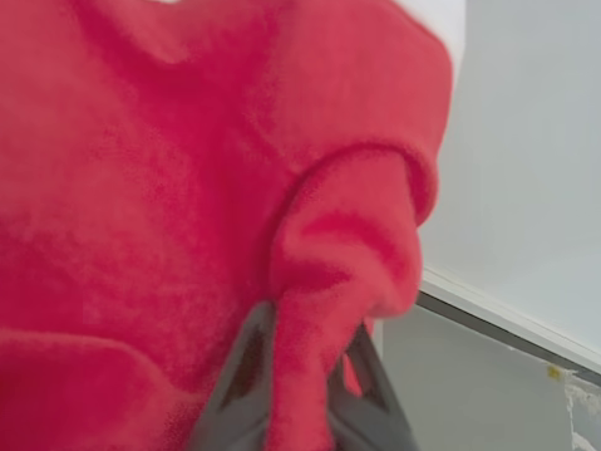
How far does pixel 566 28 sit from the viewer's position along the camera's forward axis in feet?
1.247

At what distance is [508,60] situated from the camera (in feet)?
1.316

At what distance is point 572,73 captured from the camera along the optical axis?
0.402 meters

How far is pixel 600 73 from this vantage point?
1.309 ft
